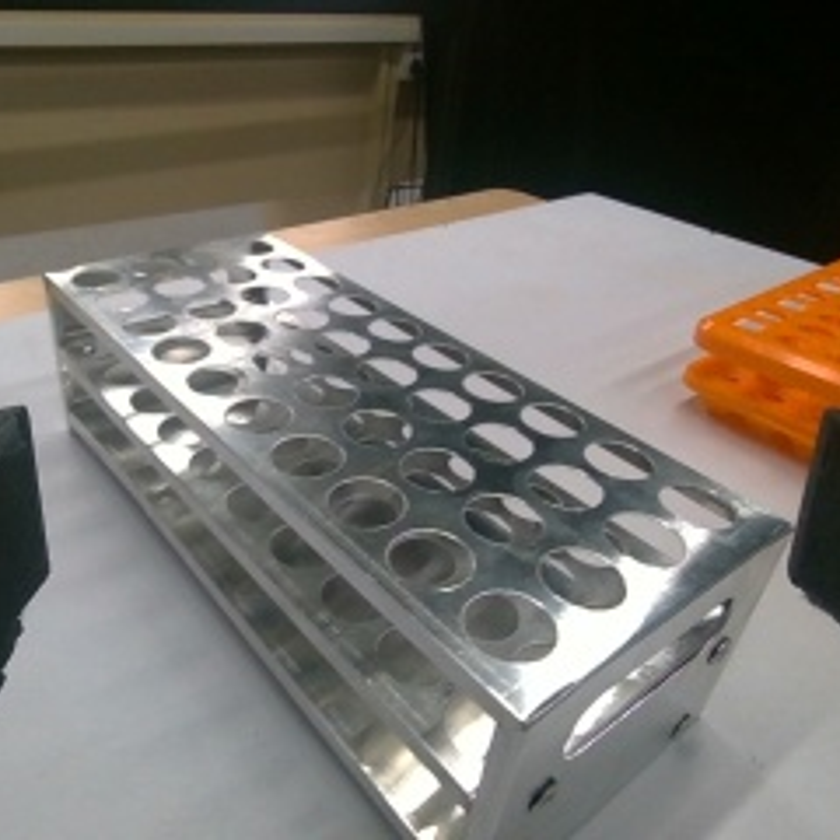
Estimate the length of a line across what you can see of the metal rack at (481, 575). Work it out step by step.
Physical size: about 25.4 cm
Edges: (63, 381), (684, 727)
Apparent size = sqrt((684 - 63)^2 + (727 - 381)^2) = 711 px
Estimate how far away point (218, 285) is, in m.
0.291
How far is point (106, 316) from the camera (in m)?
0.264
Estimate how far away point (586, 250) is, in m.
0.583
